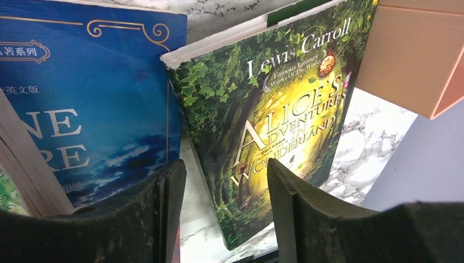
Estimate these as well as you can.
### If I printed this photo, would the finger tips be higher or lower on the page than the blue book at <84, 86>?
Lower.

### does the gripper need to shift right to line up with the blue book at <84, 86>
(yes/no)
No.

